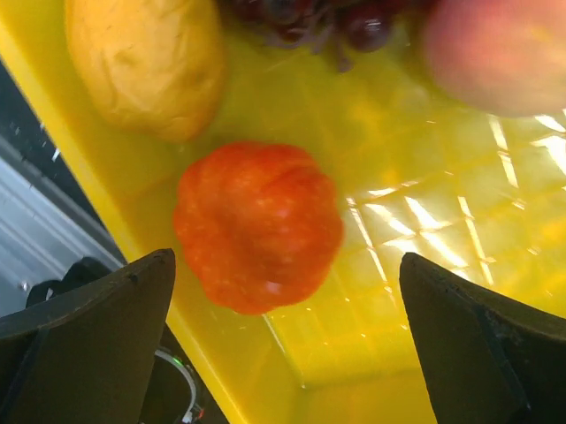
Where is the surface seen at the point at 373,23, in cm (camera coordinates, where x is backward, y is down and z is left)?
(-15.3, -7.6, -3.7)

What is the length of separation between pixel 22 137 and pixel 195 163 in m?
0.15

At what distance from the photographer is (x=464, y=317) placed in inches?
3.69

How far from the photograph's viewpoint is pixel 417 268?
130mm

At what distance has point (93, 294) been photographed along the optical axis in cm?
9.9

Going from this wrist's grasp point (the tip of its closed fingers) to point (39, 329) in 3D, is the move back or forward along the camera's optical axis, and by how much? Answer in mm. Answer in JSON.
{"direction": "back", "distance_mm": 74}

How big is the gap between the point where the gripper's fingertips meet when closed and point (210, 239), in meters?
0.04

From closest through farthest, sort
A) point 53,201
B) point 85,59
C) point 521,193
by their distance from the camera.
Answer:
1. point 85,59
2. point 521,193
3. point 53,201

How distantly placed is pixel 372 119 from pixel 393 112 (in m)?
0.01

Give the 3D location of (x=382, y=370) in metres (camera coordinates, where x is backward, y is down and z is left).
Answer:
(-0.240, 0.101, -0.064)

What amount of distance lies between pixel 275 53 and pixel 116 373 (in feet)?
0.50

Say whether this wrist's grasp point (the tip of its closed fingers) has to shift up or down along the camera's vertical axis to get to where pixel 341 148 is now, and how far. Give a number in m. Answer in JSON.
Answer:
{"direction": "up", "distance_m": 0.052}

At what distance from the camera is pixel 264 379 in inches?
9.10

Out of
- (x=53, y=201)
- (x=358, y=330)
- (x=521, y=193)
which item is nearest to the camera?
(x=521, y=193)

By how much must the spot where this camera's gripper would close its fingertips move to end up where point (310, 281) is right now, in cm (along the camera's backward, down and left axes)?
(-2.2, 1.2, -1.2)

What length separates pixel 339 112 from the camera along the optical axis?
0.628 ft

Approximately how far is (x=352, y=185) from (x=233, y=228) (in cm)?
7.2

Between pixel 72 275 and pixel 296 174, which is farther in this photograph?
pixel 72 275

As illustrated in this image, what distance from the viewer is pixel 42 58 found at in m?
0.16

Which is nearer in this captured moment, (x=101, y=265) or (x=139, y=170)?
(x=139, y=170)

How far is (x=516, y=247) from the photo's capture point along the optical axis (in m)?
0.20

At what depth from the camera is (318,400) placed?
0.801 ft

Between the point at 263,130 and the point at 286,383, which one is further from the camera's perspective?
the point at 286,383

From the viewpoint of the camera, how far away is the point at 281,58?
0.19m

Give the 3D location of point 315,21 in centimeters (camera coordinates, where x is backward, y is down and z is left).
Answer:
(-15.9, -7.9, -1.4)

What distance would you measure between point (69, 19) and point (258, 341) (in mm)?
191

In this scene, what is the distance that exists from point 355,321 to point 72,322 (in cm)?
18.0
